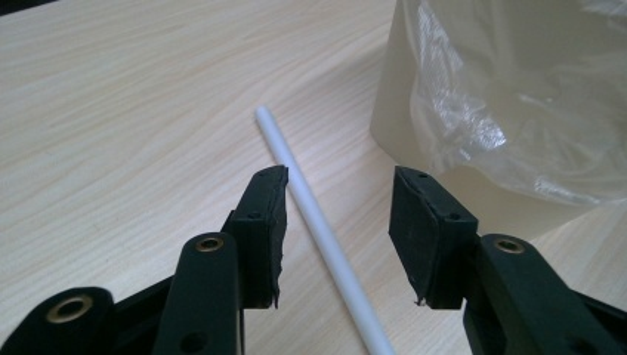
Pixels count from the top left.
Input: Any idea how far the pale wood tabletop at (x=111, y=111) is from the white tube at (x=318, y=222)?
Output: around 19.0 cm
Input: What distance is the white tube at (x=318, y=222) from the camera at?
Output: around 20.6 cm
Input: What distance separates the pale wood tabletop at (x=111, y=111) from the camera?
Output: around 25.5 cm
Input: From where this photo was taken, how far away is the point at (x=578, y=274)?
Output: around 19.8 cm
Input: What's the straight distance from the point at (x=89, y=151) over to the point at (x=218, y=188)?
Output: around 10.2 cm
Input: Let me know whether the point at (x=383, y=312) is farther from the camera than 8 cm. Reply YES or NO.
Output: YES
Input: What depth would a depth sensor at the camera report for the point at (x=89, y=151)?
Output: around 23.3 cm
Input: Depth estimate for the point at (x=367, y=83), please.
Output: around 28.6 cm
